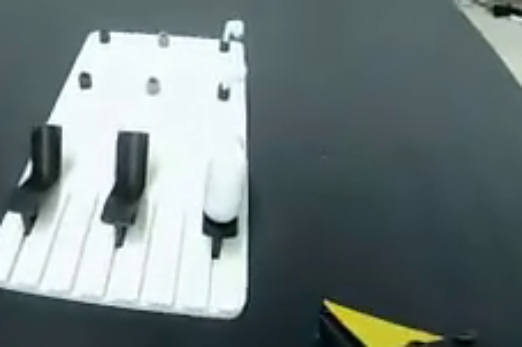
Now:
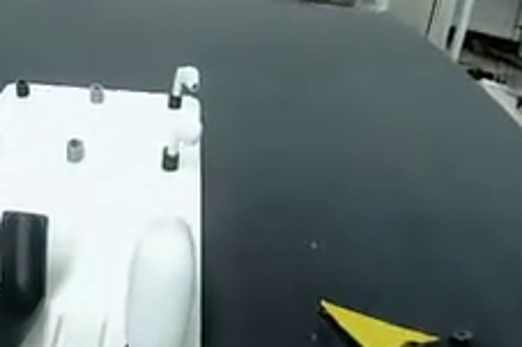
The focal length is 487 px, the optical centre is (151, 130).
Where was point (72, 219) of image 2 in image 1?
[159, 134]
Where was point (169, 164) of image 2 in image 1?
[222, 95]
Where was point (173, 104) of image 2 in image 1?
[223, 48]
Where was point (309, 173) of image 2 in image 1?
[326, 104]
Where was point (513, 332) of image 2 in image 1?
[471, 231]
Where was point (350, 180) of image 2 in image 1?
[357, 110]
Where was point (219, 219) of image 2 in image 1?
[259, 137]
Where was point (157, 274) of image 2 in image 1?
[224, 169]
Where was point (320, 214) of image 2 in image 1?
[332, 135]
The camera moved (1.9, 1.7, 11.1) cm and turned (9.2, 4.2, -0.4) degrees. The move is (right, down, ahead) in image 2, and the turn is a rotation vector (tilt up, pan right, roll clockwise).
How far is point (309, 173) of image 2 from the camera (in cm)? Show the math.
Match in image 1: (326, 104)
Lens distortion: too large to triangulate
Depth ≈ 32.0 cm
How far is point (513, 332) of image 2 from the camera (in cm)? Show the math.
Match in image 1: (471, 231)
Lens distortion: too large to triangulate
Depth ≈ 19.5 cm
